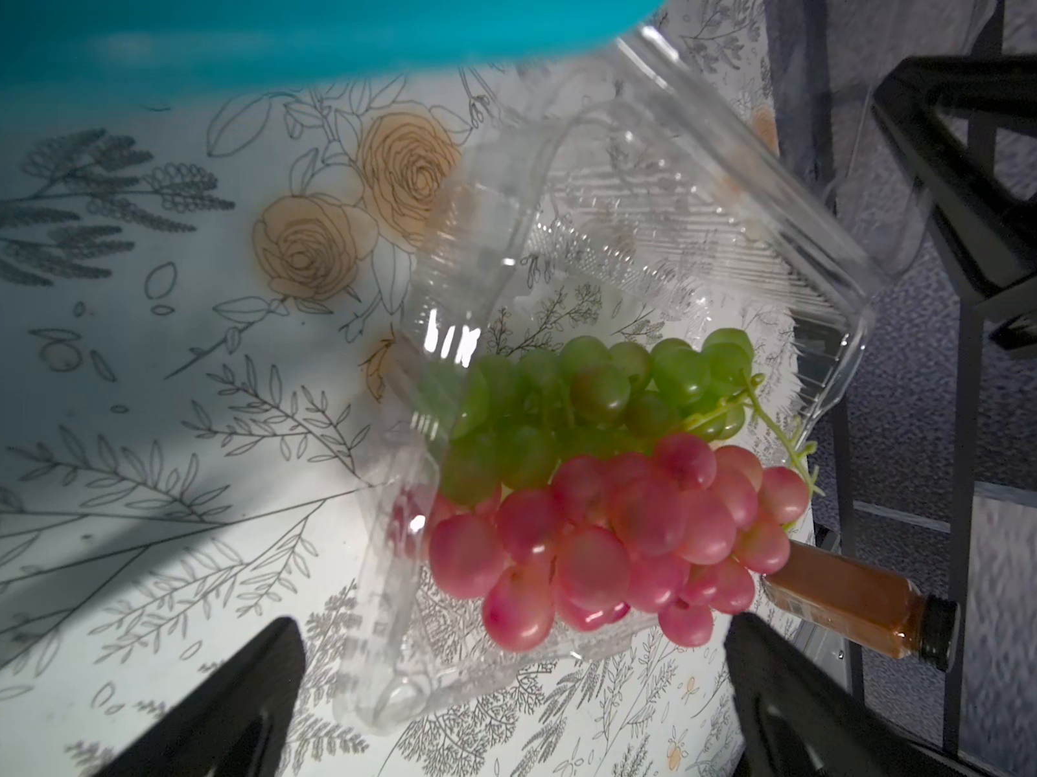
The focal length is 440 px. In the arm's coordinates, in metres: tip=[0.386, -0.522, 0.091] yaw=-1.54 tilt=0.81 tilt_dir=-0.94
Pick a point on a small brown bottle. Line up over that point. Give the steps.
Small brown bottle: pixel (857, 605)
Going straight down, the gripper lands at: (391, 550)
Gap right in the image ≈ 0.312 m
Gap up in the image ≈ -0.102 m
Image right, in the arm's axes = (cos(yaw), sin(yaw)) = (cos(-1.54), sin(-1.54)) = (0.031, -1.000)
Image up, in the arm's axes = (-sin(yaw), cos(yaw)) = (1.000, 0.031)
Move = gap right × image right + gap up × image up = 0.312 × (0.031, -1.000) + (-0.102) × (1.000, 0.031) = (-0.092, -0.315) m
Goal = tip + move = (0.386, -0.522) + (-0.092, -0.315) = (0.294, -0.837) m
Distance to move = √((-0.092)² + (-0.315)²) = 0.328 m
Lined up before moving (within 0.02 m)? 0.328 ≥ 0.02, so no
